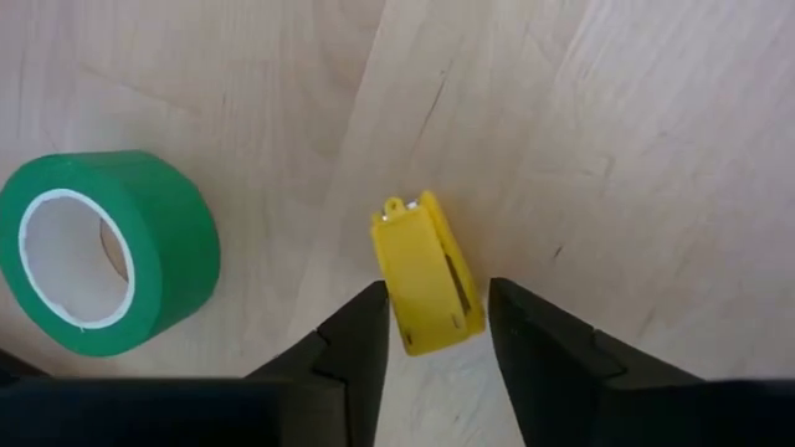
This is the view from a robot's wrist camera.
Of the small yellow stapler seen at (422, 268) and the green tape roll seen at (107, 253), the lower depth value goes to the small yellow stapler.
